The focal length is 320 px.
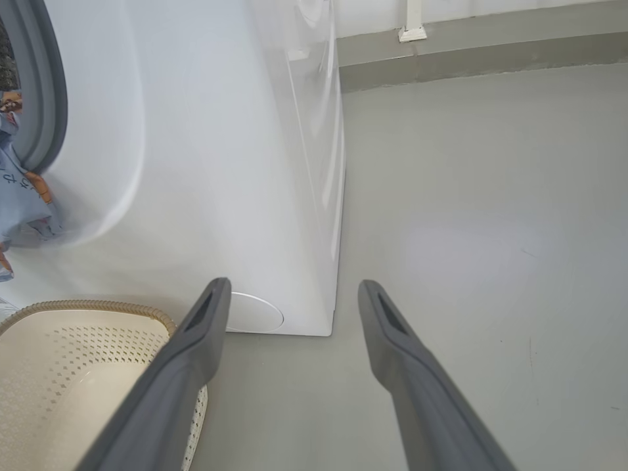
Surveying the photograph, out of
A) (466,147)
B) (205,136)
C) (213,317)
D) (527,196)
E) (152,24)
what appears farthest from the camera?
(466,147)

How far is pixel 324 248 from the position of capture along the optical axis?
0.36m

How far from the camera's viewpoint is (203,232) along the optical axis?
10.93 inches

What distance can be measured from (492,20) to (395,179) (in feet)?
2.08

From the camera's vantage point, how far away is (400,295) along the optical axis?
1.527ft

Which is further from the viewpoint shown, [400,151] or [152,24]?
[400,151]

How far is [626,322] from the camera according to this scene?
15.65 inches

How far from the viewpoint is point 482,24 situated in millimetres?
898

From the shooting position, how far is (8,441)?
354 mm

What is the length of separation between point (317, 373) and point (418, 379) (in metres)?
0.37

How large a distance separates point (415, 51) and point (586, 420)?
2.716ft

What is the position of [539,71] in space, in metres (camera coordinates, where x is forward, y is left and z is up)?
(0.844, -0.564, 0.410)

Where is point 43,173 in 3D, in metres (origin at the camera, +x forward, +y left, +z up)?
(0.267, 0.245, 0.056)

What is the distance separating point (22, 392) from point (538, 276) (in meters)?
0.70

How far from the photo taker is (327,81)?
427mm

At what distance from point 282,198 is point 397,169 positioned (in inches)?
18.52

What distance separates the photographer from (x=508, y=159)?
627 mm

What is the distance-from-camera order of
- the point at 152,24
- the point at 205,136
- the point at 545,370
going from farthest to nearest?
the point at 545,370, the point at 205,136, the point at 152,24

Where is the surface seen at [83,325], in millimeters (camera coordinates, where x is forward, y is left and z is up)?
(394, 302, -118)

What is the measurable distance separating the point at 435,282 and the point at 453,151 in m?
0.32

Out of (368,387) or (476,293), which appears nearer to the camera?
(368,387)

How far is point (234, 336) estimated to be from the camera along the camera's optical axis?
1.493ft

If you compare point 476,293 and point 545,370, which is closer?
point 545,370
